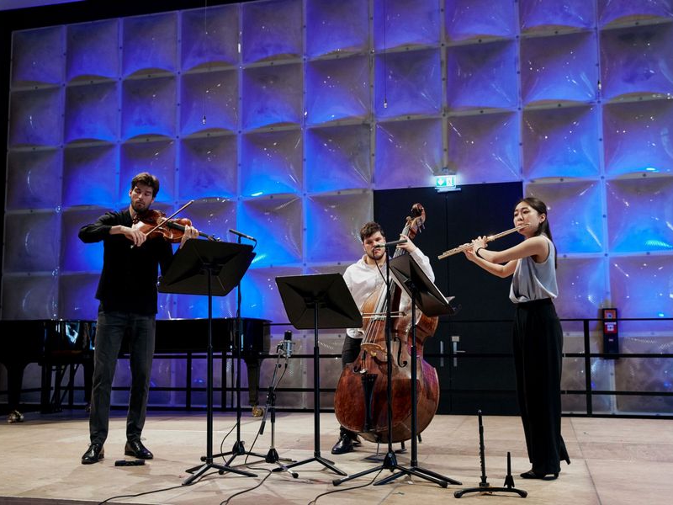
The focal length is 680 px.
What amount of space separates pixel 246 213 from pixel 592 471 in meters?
5.39

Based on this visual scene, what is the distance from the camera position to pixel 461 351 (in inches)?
299

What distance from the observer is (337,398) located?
13.8ft

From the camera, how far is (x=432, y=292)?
365cm

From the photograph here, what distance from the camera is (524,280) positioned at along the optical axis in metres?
3.83

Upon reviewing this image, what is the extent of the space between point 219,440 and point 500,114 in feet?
15.9

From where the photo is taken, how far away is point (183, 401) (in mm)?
8214

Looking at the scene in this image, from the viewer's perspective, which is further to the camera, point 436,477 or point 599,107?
point 599,107

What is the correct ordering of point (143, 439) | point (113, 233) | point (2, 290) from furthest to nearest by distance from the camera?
point (2, 290) > point (143, 439) > point (113, 233)

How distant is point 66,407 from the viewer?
27.5ft

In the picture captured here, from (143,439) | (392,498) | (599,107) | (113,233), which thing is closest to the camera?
(392,498)

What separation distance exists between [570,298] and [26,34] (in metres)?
7.80

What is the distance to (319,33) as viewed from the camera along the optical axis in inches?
329

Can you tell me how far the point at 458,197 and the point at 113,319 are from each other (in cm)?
462

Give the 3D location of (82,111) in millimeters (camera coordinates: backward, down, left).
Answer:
(-9002, -1865, 3358)

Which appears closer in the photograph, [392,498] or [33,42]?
[392,498]

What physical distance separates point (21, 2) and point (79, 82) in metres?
1.41

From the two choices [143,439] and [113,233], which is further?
[143,439]

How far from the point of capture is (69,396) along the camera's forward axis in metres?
8.46

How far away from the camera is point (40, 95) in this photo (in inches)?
360

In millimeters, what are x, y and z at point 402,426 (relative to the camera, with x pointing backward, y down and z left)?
(-4059, 1031, -392)

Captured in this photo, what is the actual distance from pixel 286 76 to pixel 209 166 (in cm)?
148

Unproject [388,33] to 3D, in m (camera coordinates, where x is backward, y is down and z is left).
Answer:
(-8.17, -2.62, -0.62)
